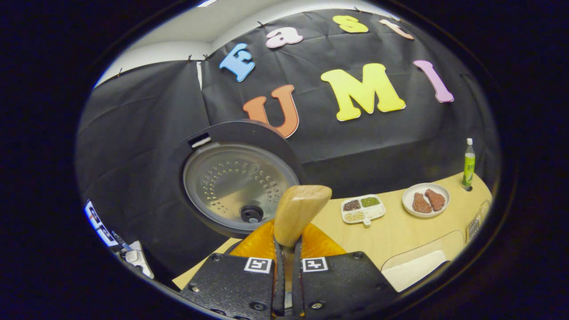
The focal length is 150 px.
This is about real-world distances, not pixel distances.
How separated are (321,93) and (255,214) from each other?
658 mm

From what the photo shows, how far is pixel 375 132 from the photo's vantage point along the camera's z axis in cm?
55.3

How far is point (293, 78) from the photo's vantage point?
629mm

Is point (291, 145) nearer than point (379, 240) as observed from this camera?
No

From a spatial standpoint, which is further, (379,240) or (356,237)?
(356,237)

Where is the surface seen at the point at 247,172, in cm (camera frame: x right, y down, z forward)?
(-5.3, 1.6, 19.9)

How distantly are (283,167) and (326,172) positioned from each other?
1.786ft

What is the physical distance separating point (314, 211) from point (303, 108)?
667mm

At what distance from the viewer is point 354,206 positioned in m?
0.490

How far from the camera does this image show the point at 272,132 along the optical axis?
157mm

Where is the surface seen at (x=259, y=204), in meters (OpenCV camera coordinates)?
(-0.043, 0.078, 0.227)

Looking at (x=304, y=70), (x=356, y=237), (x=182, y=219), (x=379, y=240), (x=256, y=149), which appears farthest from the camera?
(x=182, y=219)

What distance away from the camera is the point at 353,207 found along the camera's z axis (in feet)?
1.591

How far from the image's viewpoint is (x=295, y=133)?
2.302ft

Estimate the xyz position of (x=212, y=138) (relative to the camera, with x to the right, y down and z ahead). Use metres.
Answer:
(-0.089, -0.033, 0.156)

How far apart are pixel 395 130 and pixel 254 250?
0.727 meters

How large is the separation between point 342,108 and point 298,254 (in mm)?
680

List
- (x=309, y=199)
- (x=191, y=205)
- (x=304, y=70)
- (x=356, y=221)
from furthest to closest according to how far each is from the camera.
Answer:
(x=304, y=70)
(x=356, y=221)
(x=191, y=205)
(x=309, y=199)

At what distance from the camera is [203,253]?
68.7cm

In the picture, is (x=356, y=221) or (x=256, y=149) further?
(x=356, y=221)

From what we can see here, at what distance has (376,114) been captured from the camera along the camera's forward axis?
0.530m

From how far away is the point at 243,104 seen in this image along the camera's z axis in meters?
0.758

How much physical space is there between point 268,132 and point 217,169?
10.1 cm
